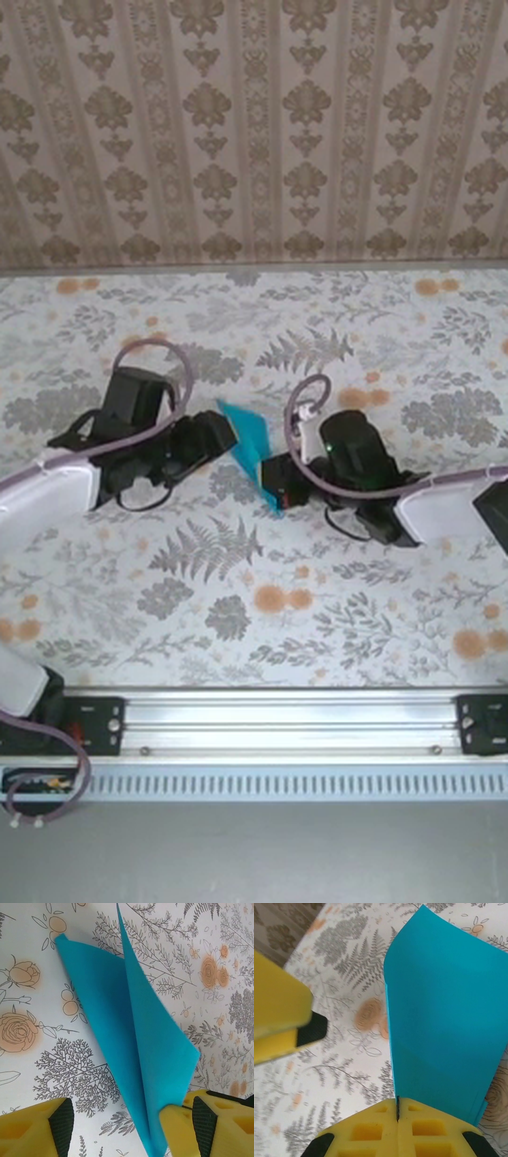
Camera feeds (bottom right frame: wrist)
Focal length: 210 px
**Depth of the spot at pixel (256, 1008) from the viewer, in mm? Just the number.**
69

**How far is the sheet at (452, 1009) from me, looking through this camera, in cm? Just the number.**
12.3

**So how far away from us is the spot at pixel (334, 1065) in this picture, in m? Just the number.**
0.230

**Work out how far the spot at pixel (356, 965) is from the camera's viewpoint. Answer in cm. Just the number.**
28.9

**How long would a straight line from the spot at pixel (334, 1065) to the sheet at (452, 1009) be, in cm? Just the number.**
15.1

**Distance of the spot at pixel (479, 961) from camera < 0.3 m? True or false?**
True

